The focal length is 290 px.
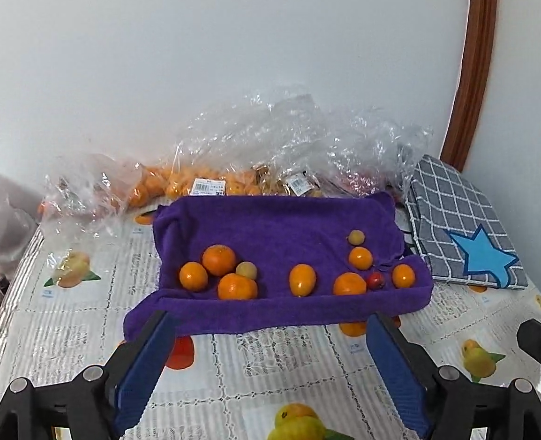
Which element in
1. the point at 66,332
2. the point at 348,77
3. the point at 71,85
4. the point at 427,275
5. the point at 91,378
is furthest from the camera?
the point at 348,77

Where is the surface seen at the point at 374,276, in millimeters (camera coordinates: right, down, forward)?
(131, 69, 341)

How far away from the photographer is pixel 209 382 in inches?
9.38

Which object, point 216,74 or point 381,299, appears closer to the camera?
point 381,299

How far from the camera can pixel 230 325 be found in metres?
0.285

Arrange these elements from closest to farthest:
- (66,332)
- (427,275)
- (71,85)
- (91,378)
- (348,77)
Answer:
1. (91,378)
2. (66,332)
3. (427,275)
4. (71,85)
5. (348,77)

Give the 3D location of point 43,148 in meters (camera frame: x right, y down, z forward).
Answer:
(-0.477, -0.160, 0.457)

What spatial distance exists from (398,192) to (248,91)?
1.131 feet

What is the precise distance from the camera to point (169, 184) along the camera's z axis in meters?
0.488

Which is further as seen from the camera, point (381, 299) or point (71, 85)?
point (71, 85)

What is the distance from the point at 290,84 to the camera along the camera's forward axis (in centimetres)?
53.2

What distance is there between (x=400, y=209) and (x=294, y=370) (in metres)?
0.406

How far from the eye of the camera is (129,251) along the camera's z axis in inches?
14.82

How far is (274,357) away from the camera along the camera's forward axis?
0.892ft

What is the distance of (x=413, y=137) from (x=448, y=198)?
143 millimetres

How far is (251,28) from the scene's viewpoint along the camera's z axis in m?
0.453

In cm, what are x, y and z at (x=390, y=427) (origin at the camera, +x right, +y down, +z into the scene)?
(11.6, 19.6, 20.5)

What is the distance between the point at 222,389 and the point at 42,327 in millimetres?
234

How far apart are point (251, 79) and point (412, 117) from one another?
1.351ft

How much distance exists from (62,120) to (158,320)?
22.14 inches

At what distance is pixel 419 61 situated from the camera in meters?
0.550

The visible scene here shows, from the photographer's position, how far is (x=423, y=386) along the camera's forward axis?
0.064m
